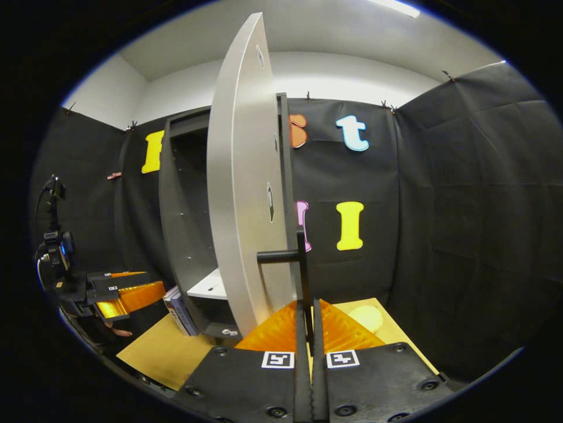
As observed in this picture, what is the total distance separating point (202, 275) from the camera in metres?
0.604

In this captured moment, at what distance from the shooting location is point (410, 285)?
0.834 meters

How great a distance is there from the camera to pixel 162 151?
459 millimetres

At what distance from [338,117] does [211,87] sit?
882mm

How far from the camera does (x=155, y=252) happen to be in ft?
2.875

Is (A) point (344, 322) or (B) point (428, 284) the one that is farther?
(B) point (428, 284)

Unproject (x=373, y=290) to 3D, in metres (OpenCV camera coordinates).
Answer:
(0.546, 0.549, 0.952)

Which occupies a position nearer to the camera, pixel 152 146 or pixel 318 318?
pixel 318 318

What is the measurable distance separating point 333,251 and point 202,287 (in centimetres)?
67.7

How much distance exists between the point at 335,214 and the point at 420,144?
0.646 m

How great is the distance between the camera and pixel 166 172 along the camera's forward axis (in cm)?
48.0

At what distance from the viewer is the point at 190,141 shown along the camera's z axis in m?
0.599

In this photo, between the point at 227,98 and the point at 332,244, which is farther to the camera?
the point at 332,244

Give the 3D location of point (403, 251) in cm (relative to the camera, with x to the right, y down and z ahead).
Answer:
(71.3, 26.5, 91.4)

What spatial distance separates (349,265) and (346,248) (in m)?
0.113

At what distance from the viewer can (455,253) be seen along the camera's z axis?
21.50 inches

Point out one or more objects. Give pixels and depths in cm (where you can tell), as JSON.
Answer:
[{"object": "door", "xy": [242, 194]}, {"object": "pale round disc", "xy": [366, 318], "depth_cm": 52.1}]

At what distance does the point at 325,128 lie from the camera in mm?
896
